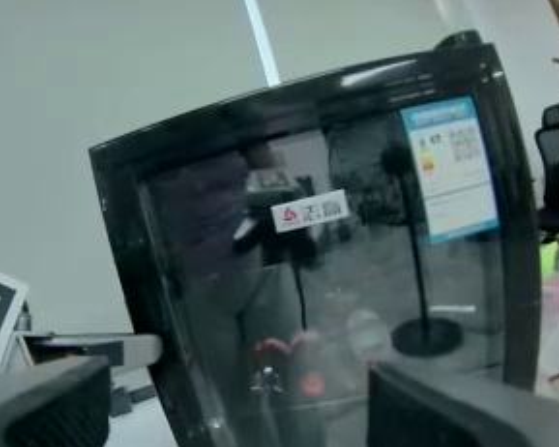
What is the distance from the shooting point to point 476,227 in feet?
0.742

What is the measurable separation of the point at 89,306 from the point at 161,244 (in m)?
0.710

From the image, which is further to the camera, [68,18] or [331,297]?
[68,18]

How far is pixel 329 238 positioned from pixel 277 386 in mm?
144

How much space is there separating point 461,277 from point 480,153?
10.3cm

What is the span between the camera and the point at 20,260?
0.630 meters

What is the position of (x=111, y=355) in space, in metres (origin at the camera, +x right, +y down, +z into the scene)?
(-0.122, 0.099, 0.184)

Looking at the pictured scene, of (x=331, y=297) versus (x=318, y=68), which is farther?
(x=318, y=68)

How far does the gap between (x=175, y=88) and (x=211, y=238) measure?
84.1 cm

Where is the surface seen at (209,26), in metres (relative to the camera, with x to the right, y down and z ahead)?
(-0.241, -0.739, 0.936)

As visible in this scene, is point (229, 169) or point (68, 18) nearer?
point (229, 169)

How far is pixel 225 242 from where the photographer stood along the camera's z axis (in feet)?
0.778

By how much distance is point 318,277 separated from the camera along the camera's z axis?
23.7 centimetres

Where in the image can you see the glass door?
(349, 298)

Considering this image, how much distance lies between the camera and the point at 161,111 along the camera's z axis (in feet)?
2.799

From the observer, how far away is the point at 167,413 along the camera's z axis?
0.252 meters

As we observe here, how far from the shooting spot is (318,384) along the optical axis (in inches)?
9.68

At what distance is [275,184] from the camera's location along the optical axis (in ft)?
0.753
